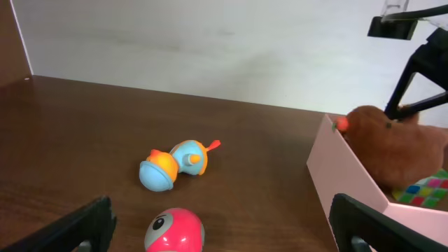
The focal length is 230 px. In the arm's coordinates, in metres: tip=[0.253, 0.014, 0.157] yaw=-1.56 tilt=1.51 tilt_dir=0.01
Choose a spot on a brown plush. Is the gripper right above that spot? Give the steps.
Brown plush: pixel (400, 149)
Going straight down, the gripper lands: below the picture
Error right in the picture ≈ 0.243 m
Error up in the picture ≈ 0.178 m
Picture right, in the arm's axes = (cos(yaw), sin(yaw)) = (cos(-1.56), sin(-1.56)) = (0.011, -1.000)
Picture up, in the arm's axes = (-sin(yaw), cos(yaw)) = (1.000, 0.011)
Move = error right × picture right + error up × picture up = 0.243 × (0.011, -1.000) + 0.178 × (1.000, 0.011) = (0.181, -0.241) m
Target = tip + move = (0.253, 0.014) + (0.181, -0.241) = (0.434, -0.227) m
Length of the move = √(0.181² + (-0.241)²) = 0.301 m
Lined up (within 0.02 m)? 0.301 ≥ 0.02, so no
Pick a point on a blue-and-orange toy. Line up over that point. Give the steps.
Blue-and-orange toy: pixel (185, 160)
Going straight down, the gripper lands: below the picture
Error right in the picture ≈ -0.040 m
Error up in the picture ≈ 0.196 m
Picture right, in the arm's axes = (cos(yaw), sin(yaw)) = (cos(-1.56), sin(-1.56)) = (0.011, -1.000)
Picture up, in the arm's axes = (-sin(yaw), cos(yaw)) = (1.000, 0.011)
Move = error right × picture right + error up × picture up = -0.040 × (0.011, -1.000) + 0.196 × (1.000, 0.011) = (0.196, 0.042) m
Target = tip + move = (0.253, 0.014) + (0.196, 0.042) = (0.449, 0.056) m
Length of the move = √(0.196² + 0.042²) = 0.200 m
Lined up already (within 0.02 m)? 0.200 ≥ 0.02, so no
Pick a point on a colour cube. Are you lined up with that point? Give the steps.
Colour cube: pixel (423, 194)
Going straight down, the gripper lands: below the picture
Error right in the picture ≈ 0.315 m
Error up in the picture ≈ 0.177 m
Picture right, in the arm's axes = (cos(yaw), sin(yaw)) = (cos(-1.56), sin(-1.56)) = (0.011, -1.000)
Picture up, in the arm's axes = (-sin(yaw), cos(yaw)) = (1.000, 0.011)
Move = error right × picture right + error up × picture up = 0.315 × (0.011, -1.000) + 0.177 × (1.000, 0.011) = (0.180, -0.313) m
Target = tip + move = (0.253, 0.014) + (0.180, -0.313) = (0.433, -0.299) m
Length of the move = √(0.180² + (-0.313)²) = 0.361 m
Lined up (within 0.02 m)? 0.361 ≥ 0.02, so no
